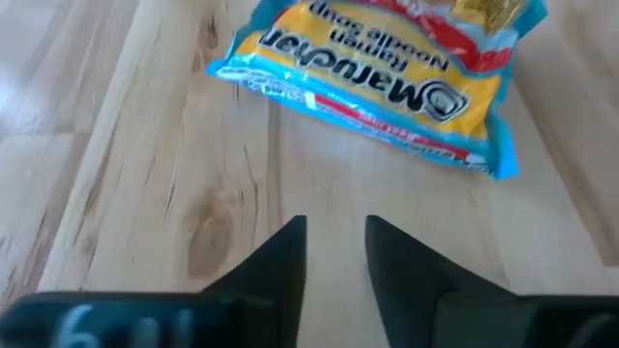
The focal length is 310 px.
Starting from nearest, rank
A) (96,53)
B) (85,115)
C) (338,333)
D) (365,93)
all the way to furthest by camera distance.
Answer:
(338,333) < (365,93) < (85,115) < (96,53)

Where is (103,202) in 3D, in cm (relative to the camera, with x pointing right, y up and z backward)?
(-9.0, -1.1, -13.5)

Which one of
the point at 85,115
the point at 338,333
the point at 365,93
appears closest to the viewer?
the point at 338,333

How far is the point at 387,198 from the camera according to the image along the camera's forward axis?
134mm

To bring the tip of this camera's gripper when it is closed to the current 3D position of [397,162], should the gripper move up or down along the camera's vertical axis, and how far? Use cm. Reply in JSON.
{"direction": "up", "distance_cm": 2.5}

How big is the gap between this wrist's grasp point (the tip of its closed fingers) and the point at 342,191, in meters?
0.03

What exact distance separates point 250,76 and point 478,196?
115mm

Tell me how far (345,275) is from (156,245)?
7.7 centimetres

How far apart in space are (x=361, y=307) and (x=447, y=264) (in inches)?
2.08

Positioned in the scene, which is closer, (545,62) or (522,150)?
(522,150)

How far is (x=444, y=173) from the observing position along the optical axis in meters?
0.14

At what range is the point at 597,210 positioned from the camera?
0.428 ft

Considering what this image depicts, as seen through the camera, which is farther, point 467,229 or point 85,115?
point 85,115

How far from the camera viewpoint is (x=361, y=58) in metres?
0.14

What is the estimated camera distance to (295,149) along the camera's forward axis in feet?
0.48

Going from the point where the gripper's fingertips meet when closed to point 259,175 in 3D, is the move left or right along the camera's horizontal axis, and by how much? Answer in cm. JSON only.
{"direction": "left", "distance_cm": 3.3}

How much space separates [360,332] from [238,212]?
0.218 feet

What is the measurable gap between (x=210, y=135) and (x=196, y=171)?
0.02 meters

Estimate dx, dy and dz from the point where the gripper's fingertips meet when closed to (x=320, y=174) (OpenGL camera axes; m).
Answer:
(-0.006, 0.020, -0.031)

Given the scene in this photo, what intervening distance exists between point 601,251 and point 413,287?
0.10 meters

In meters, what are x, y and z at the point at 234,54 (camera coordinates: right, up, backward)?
(-0.036, 0.057, -0.145)

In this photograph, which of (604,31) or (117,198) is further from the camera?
(604,31)

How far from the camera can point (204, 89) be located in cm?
16.7

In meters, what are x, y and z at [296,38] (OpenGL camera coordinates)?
(-0.007, 0.062, -0.140)

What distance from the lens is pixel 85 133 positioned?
153 millimetres

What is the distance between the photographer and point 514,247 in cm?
12.4

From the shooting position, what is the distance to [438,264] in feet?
0.23
